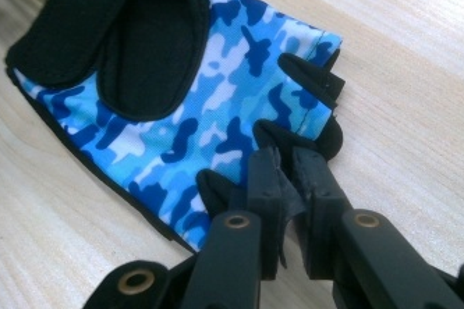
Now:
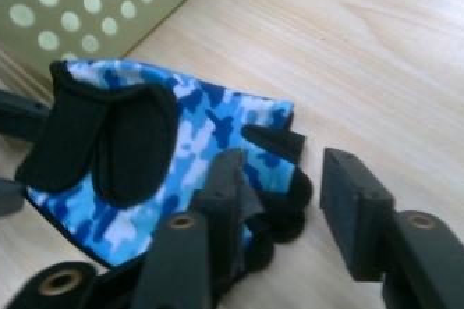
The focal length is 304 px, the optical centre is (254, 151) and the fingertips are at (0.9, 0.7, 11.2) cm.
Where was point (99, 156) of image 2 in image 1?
[107, 55]
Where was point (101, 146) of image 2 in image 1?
[110, 44]
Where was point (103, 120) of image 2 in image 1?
[118, 12]
